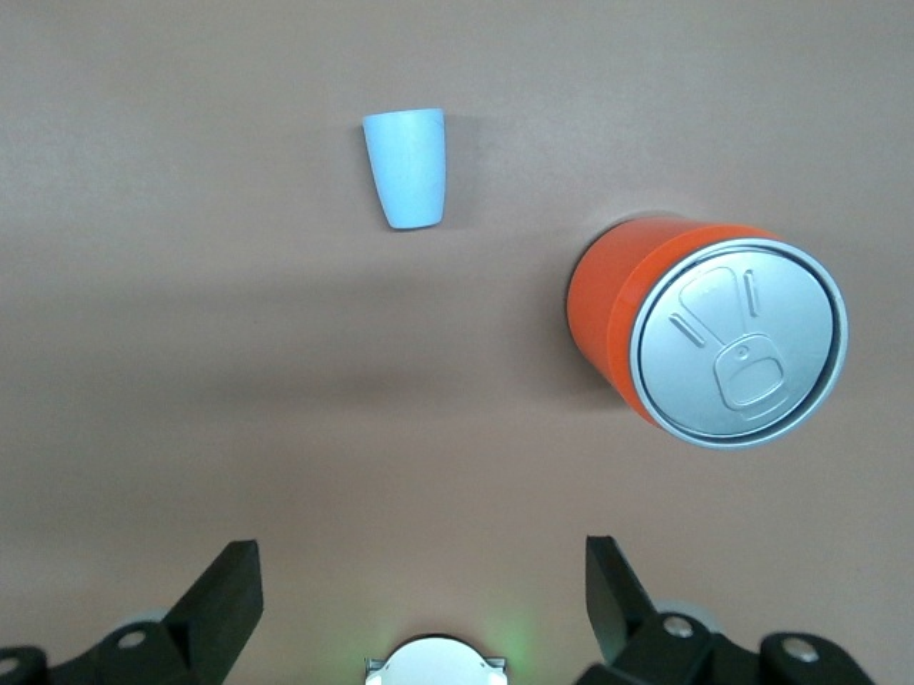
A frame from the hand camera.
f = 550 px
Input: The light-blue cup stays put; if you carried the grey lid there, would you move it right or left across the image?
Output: left
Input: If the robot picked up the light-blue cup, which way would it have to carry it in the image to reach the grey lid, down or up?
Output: down
